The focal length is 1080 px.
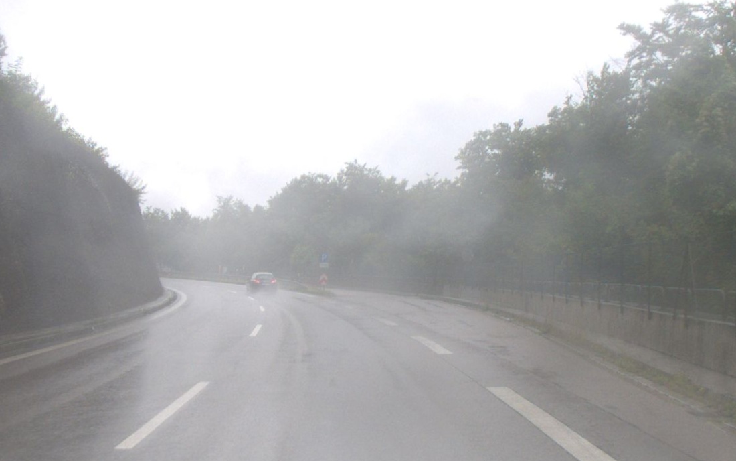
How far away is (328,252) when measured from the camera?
73642mm

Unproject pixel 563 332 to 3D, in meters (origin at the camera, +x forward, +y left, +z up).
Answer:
(26.56, -4.81, -2.40)

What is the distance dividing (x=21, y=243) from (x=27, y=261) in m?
0.56

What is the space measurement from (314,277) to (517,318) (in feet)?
125

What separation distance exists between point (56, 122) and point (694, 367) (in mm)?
29238

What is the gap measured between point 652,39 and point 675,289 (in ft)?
79.7

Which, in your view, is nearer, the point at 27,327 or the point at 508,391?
the point at 508,391

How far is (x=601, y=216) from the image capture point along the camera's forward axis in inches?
2189

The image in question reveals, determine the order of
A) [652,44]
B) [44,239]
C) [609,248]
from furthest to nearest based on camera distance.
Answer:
[652,44], [609,248], [44,239]

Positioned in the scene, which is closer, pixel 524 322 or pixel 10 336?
pixel 10 336

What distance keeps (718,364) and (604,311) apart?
9805mm

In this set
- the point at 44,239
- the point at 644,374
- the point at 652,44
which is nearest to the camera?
the point at 644,374

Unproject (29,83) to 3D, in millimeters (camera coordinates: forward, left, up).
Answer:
(32638, 10159, 4188)

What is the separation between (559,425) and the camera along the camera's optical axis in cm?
1068

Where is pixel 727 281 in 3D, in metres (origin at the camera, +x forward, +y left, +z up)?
(24.18, -8.08, -1.10)

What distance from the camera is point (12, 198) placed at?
1119 inches

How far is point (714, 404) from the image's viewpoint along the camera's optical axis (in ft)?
40.5

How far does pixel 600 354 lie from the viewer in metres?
20.3

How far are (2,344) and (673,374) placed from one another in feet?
44.5

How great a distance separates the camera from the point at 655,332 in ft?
64.6

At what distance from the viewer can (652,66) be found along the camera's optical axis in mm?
61524

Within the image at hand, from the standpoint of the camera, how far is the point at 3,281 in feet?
84.0

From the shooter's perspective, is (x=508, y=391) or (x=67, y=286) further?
(x=67, y=286)
